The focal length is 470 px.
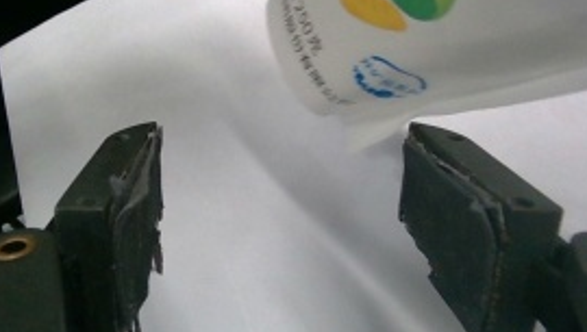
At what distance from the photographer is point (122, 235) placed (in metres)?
0.07

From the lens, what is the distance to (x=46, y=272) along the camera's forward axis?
60 mm

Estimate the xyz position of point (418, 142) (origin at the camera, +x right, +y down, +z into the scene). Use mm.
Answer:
(25, -5, 98)

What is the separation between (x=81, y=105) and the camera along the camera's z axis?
10.42 inches

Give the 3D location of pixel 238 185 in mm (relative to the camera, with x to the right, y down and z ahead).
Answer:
(-23, 8, 194)

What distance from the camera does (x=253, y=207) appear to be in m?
0.18

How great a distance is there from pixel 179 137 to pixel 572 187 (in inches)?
6.18

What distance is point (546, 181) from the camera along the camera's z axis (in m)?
0.16

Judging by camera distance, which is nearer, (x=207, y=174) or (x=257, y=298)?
(x=257, y=298)

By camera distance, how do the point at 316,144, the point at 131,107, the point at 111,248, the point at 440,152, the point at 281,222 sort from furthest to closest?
the point at 131,107 > the point at 316,144 > the point at 281,222 > the point at 440,152 > the point at 111,248

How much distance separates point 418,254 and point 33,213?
0.17m

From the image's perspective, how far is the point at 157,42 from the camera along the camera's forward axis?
0.942 ft

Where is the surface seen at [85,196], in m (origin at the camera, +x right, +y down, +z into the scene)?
(-0.031, 0.005, 0.068)

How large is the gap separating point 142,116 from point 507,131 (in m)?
0.17

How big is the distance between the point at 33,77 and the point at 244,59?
159 millimetres

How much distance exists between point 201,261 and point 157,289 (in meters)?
0.02

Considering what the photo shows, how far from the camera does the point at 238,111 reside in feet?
0.73

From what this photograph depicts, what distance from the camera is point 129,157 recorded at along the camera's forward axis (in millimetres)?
81

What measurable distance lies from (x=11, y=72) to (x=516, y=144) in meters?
0.32

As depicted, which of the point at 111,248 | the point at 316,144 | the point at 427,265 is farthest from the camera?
the point at 316,144

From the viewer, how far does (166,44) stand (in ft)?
0.93

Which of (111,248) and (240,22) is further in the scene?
(240,22)

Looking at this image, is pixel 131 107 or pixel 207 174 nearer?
pixel 207 174
